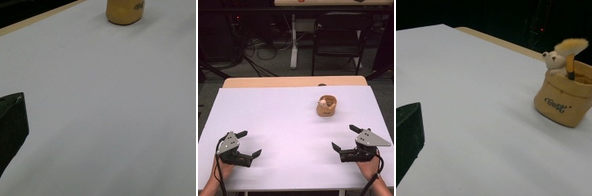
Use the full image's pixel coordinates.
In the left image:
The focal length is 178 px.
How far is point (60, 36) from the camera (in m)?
0.340
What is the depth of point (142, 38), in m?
0.321
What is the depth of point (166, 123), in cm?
18.1
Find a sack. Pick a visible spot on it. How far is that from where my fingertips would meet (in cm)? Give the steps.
Where the fingertips would meet: pixel (117, 109), depth: about 11.4 cm
Sack: pixel (125, 10), depth: about 34.5 cm
Forward = object depth - fingertip depth = 34.5 - 11.4 = 23.1 cm
Right of the fingertips: about 3.6 cm
Down from the fingertips: about -17.9 cm
Straight-line distance = sqrt(forward^2 + right^2 + down^2) = sqrt(23.1^2 + 3.6^2 + (-17.9)^2) = 29.4 cm
